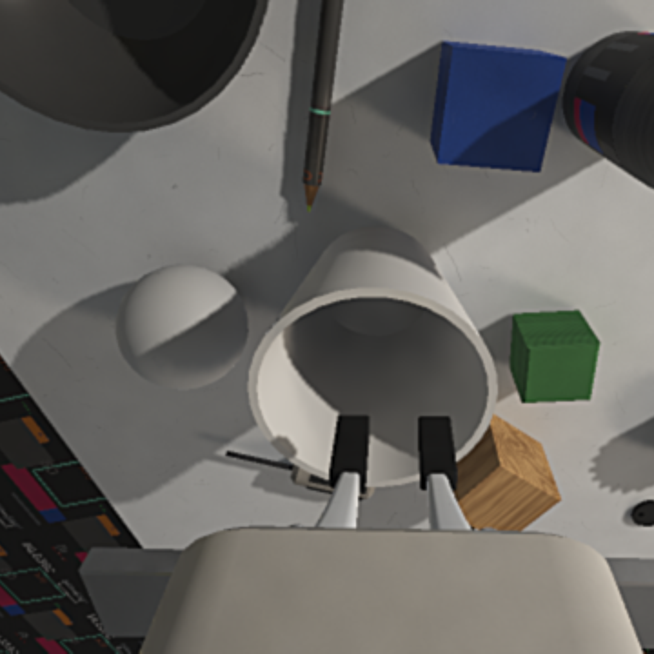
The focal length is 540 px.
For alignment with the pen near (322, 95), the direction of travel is left.
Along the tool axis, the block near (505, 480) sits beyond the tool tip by 7 centimeters.
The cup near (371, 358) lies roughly 10 centimeters from the fingertips.
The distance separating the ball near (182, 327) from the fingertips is 10 centimeters.
